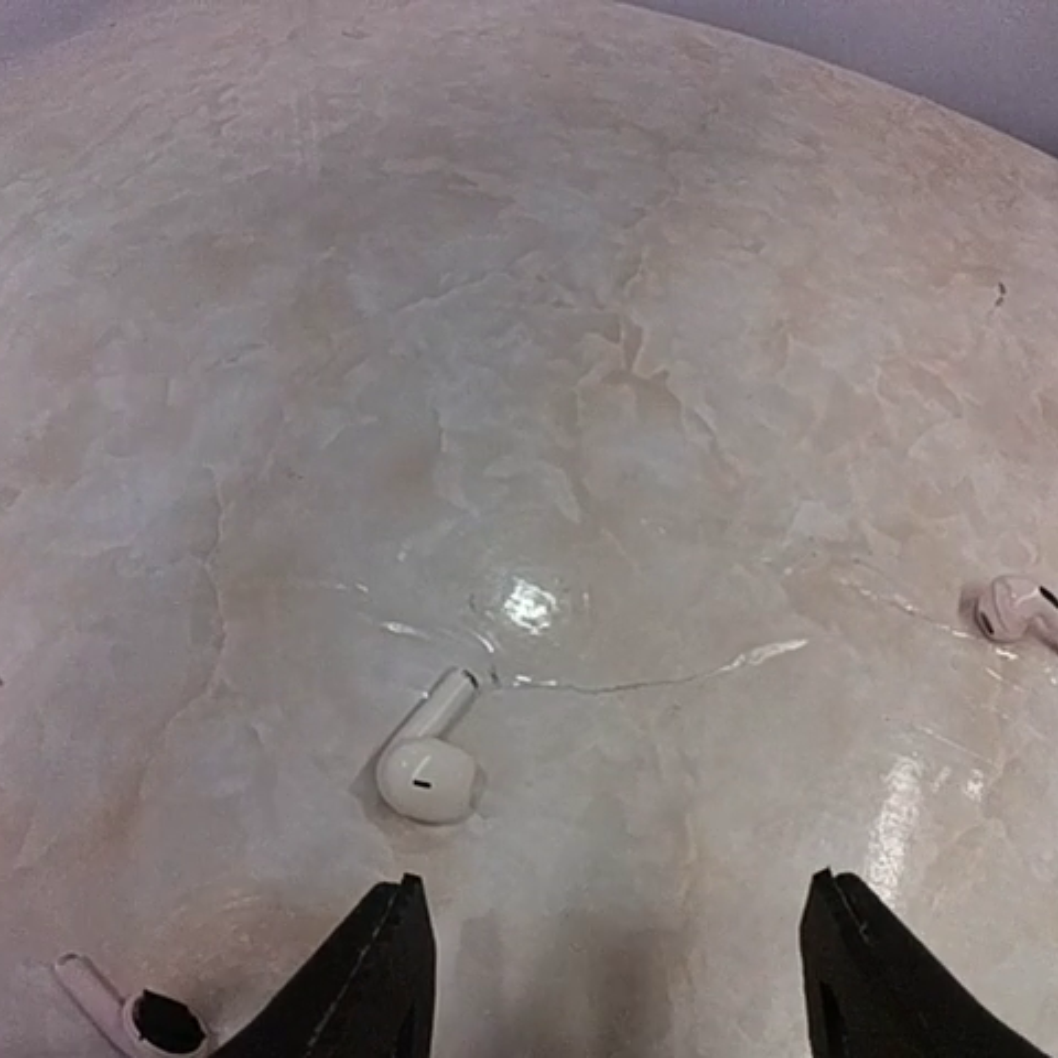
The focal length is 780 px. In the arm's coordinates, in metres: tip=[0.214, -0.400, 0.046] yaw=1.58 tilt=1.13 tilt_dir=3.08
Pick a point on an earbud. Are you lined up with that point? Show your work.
Earbud: pixel (430, 781)
Spot straight below the gripper: (586, 953)
Offset right in the picture ≈ -0.029 m
Offset up in the picture ≈ 0.029 m
Picture right, in the arm's axes = (cos(yaw), sin(yaw)) = (cos(1.58), sin(1.58)) = (-0.009, 1.000)
Picture up, in the arm's axes = (-sin(yaw), cos(yaw)) = (-1.000, -0.009)
Move = offset right × picture right + offset up × picture up = -0.029 × (-0.009, 1.000) + 0.029 × (-1.000, -0.009) = (-0.029, -0.029) m
Target = tip + move = (0.214, -0.400) + (-0.029, -0.029) = (0.185, -0.429) m
Length of the move = √((-0.029)² + (-0.029)²) = 0.041 m
Lined up (within 0.02 m)? 0.041 ≥ 0.02, so no
